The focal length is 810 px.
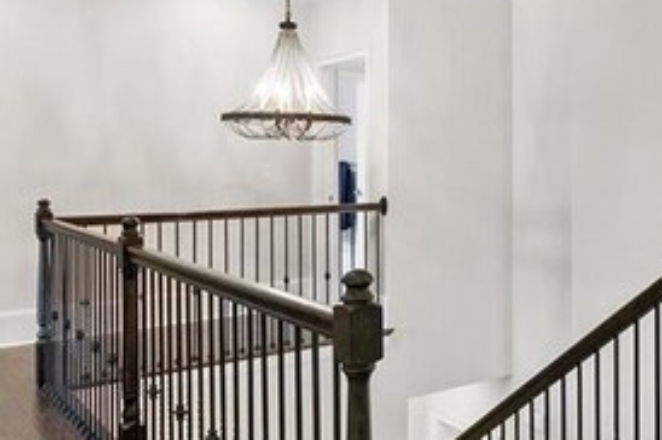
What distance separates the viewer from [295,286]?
23.2 feet

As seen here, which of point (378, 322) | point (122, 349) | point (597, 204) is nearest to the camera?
point (378, 322)

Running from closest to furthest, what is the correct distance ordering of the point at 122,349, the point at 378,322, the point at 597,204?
the point at 378,322 < the point at 122,349 < the point at 597,204

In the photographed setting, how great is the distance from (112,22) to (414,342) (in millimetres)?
3292

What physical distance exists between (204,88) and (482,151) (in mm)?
2258

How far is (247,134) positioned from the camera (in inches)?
211

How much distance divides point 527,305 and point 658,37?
2416mm

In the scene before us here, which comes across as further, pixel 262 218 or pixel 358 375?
pixel 262 218

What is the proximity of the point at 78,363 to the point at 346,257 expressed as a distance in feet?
9.62

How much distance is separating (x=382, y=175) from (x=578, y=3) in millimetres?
2039

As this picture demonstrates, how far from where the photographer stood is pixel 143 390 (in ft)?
13.7

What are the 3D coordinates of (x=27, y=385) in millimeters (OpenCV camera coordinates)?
(-1662, 919, 5167)

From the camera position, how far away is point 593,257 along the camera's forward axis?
20.1ft

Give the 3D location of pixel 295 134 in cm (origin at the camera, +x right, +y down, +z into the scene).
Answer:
(-20, -55, 528)

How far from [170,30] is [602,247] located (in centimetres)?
376

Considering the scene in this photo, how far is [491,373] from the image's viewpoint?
6.72 metres

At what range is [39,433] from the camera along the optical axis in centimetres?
431

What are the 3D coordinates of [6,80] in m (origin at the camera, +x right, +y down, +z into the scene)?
(-2.16, -0.98, 6.08)

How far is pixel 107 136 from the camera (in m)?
6.41

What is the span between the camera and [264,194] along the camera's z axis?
7004 mm

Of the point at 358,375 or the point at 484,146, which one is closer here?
the point at 358,375

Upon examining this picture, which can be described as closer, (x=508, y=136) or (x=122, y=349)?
(x=122, y=349)

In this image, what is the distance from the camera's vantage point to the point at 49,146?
624cm
